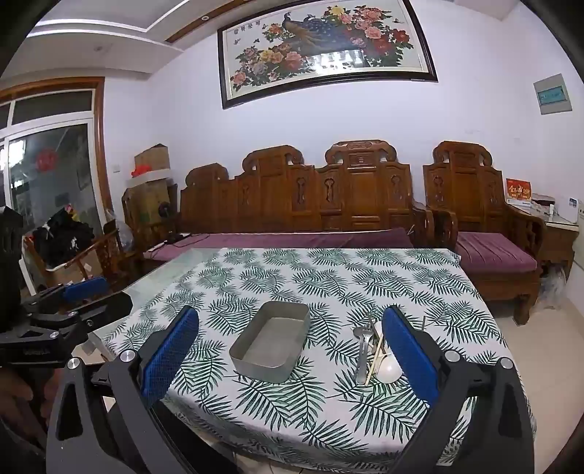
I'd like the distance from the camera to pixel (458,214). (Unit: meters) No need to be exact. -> 1.26
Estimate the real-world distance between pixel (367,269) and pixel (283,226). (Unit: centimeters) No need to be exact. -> 106
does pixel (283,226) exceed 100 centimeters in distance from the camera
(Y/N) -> Y
